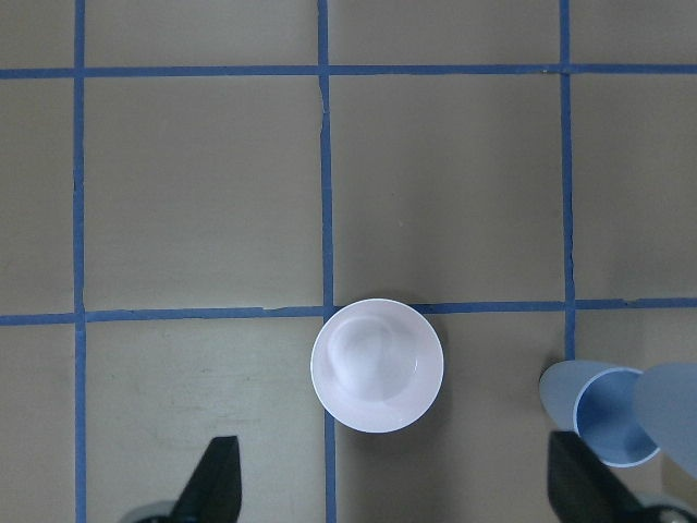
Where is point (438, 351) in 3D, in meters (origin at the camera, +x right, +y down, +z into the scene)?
(0.072, 0.081, 0.456)

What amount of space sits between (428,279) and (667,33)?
0.341 metres

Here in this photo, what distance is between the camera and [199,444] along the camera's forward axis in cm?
49.1

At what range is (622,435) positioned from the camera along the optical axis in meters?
0.431

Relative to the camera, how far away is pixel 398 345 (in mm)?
492

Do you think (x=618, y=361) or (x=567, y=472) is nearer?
(x=567, y=472)

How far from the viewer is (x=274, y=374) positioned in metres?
0.493

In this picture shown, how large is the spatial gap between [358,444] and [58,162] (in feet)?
1.298

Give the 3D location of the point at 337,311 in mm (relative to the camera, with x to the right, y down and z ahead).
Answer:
(-20, 49, 497)

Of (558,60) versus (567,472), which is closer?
(567,472)

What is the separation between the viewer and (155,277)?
19.31 inches

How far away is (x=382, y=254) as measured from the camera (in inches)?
19.54

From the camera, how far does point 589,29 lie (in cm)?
50.1

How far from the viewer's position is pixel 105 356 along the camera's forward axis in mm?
489

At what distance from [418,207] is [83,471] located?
0.412m

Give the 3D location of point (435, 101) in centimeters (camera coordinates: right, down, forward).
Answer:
(7.6, -15.5, 49.7)

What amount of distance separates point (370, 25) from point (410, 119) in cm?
9.8

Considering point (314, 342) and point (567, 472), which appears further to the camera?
point (314, 342)

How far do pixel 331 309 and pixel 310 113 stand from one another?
19.1cm

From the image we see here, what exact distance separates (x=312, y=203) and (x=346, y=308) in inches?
4.30

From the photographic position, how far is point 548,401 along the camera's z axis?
469 millimetres
